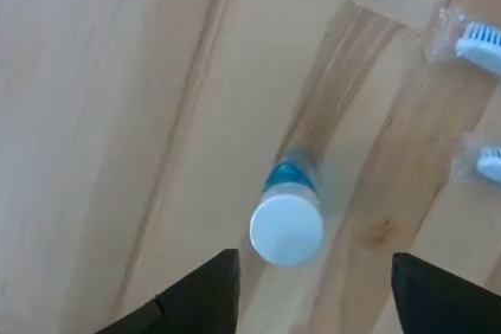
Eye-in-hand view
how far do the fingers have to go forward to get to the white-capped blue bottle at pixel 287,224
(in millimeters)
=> Estimated 8 millimeters.
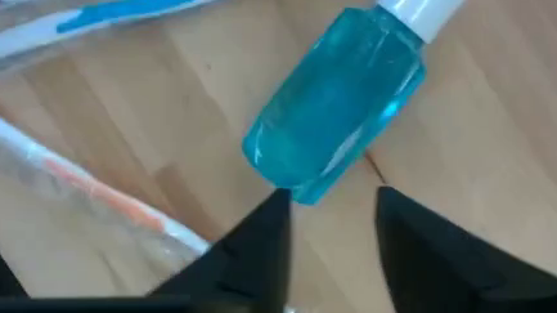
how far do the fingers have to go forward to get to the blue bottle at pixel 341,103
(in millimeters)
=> Estimated 39 millimeters.
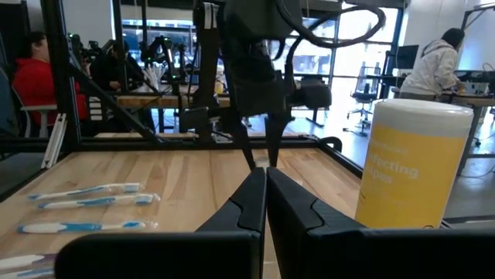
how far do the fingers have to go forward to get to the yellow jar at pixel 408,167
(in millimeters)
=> Estimated 170 millimeters.
